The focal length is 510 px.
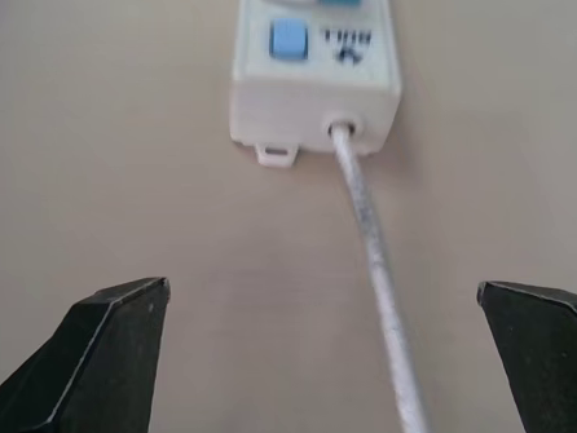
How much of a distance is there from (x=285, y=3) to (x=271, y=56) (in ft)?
0.095

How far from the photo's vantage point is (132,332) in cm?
8.1

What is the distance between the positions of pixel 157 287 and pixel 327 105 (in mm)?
100

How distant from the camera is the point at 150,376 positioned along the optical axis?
8.9 centimetres

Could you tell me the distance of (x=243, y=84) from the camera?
0.166 meters

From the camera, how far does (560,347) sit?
0.076m

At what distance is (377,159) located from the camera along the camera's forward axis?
0.206 m

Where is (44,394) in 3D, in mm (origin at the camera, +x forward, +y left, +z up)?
(59, 29, -21)

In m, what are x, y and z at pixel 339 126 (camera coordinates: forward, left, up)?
(0.179, -0.018, 0.031)

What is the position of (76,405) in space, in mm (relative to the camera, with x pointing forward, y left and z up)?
(60, 26, -23)

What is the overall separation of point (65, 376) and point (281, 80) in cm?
12.5

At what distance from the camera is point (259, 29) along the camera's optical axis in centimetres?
17.6

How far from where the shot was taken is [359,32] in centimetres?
18.4

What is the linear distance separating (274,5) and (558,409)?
0.157 metres

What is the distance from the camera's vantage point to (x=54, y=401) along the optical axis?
0.191 feet

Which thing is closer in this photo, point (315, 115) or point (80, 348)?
point (80, 348)

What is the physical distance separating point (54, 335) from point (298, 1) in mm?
154

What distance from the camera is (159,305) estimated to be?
9.8 cm

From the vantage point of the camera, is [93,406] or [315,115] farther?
[315,115]

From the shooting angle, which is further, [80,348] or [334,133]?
[334,133]

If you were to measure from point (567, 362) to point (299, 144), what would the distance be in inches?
4.91
